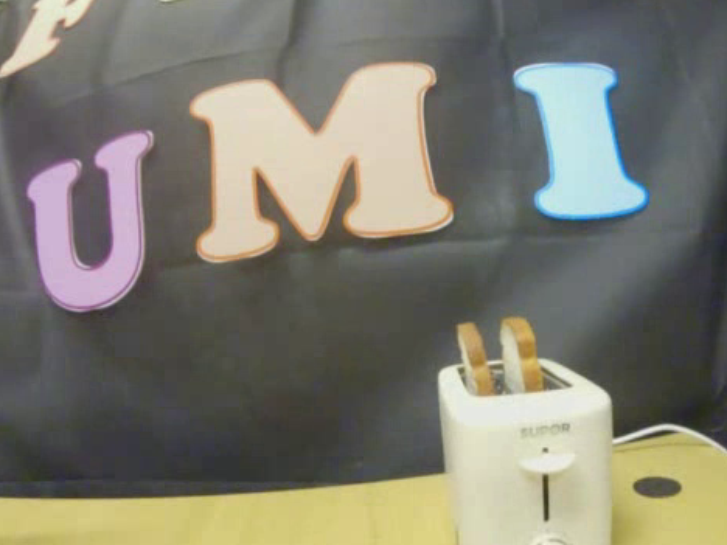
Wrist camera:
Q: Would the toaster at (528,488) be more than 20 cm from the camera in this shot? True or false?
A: True.
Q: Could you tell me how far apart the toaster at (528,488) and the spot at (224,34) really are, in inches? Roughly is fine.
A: About 35 in.
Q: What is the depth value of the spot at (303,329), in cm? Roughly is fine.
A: 69 cm.
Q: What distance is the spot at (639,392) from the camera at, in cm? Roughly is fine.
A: 59 cm from the camera.
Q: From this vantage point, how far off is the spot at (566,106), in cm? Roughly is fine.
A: Somewhere near 69 cm.
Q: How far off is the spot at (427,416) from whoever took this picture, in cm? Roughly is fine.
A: 65 cm, roughly.
